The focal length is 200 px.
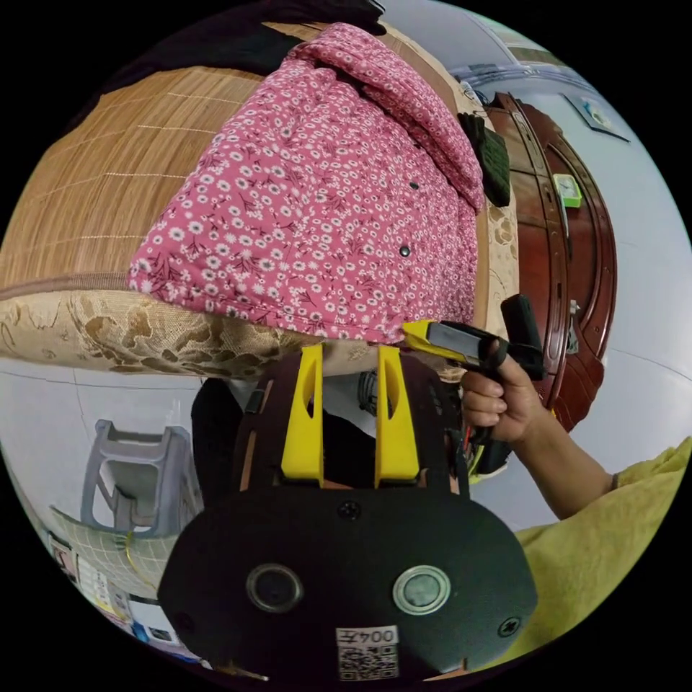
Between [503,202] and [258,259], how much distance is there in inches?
58.40

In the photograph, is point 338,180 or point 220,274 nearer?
point 220,274

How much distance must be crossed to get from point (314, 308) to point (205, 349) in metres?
0.183

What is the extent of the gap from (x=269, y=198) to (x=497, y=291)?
1.195 m

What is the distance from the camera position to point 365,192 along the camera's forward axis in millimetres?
310

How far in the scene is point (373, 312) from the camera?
1.193ft

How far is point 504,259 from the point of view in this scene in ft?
3.091

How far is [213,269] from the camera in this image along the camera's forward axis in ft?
0.616

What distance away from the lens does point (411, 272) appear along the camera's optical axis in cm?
42.6

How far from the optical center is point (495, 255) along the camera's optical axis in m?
0.919

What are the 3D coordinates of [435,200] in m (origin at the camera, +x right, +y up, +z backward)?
(0.249, 0.444, -0.457)

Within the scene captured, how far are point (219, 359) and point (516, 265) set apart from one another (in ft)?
5.127

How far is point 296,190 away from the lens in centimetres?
23.4

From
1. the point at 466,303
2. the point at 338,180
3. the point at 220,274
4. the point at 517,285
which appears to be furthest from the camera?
the point at 517,285

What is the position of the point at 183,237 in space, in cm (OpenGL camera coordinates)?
(-17.9, 12.5, -15.2)

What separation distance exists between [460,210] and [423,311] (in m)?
0.472

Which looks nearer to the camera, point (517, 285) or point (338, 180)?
point (338, 180)

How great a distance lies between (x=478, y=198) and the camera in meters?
0.533

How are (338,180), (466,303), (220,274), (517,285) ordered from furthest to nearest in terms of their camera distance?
(517,285)
(466,303)
(338,180)
(220,274)

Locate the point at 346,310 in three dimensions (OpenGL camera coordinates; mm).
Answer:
(-5, 70, -318)

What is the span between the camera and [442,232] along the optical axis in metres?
0.500

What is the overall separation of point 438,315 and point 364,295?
0.278 meters

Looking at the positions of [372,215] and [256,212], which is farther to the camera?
[372,215]
